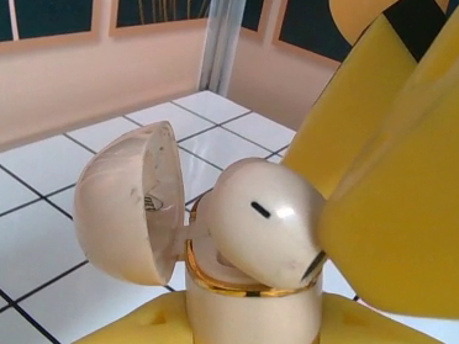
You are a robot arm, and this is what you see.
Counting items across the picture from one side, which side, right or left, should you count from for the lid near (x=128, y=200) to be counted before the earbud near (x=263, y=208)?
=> left
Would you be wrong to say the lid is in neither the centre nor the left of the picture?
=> yes
